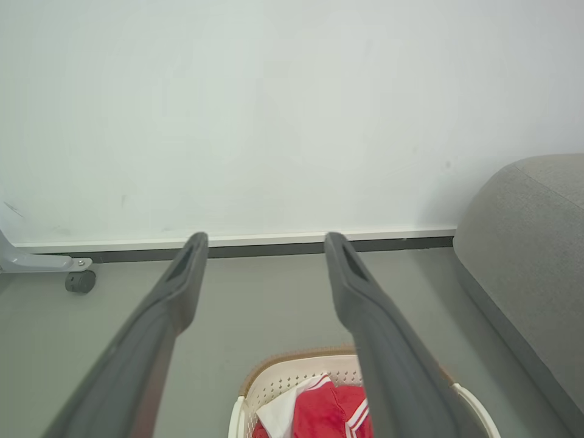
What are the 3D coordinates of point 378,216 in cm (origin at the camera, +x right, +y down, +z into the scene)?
(21.6, -0.7, 76.5)

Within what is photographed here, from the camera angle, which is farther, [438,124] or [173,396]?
[438,124]

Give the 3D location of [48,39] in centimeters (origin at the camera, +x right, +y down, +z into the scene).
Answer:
(-41.6, -31.1, 46.0)

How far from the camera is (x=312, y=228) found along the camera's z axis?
29.76 inches

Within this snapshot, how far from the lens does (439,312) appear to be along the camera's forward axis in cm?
67.6

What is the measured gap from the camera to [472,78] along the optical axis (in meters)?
0.618

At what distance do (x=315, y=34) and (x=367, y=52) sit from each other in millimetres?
103

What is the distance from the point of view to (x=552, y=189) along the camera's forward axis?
1.642 ft

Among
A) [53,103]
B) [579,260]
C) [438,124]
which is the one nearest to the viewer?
[579,260]

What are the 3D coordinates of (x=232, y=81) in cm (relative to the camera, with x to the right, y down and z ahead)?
(-11.2, -25.7, 55.0)

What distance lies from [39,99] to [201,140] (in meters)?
0.307

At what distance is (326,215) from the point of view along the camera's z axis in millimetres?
742

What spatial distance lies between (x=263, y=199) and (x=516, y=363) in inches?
23.93

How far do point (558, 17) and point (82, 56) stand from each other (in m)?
0.884

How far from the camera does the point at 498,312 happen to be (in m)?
0.573

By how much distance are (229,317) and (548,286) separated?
0.564m

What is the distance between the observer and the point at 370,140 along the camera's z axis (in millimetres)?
654

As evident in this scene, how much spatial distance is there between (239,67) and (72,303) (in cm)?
61.7

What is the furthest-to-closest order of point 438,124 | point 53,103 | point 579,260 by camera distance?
point 438,124 → point 53,103 → point 579,260

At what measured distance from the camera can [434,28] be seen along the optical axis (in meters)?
0.558

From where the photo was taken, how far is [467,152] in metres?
0.706

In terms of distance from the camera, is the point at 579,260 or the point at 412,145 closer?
the point at 579,260
